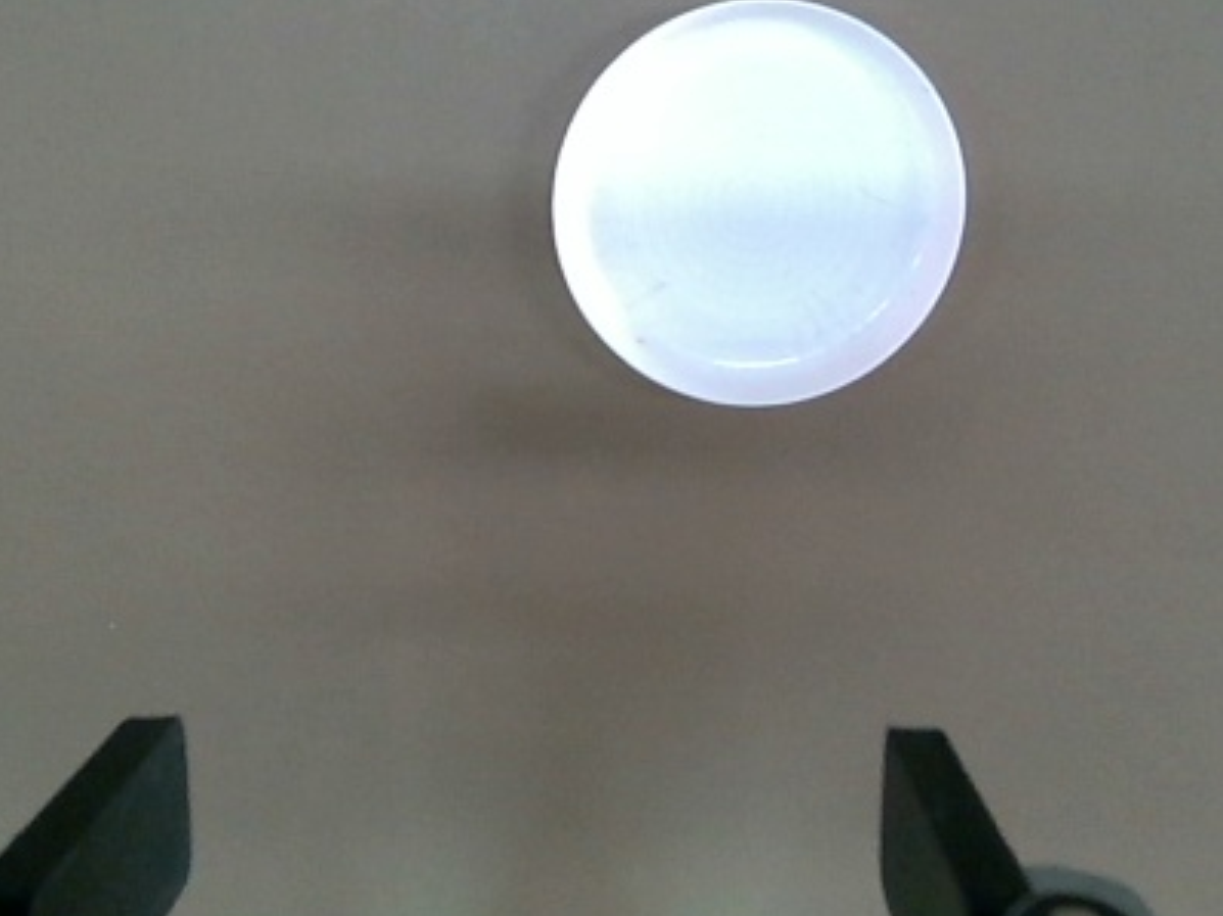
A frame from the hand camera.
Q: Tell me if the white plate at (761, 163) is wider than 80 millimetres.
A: Yes.
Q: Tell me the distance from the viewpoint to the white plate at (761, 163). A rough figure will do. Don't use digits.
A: Five hundred forty-three millimetres.
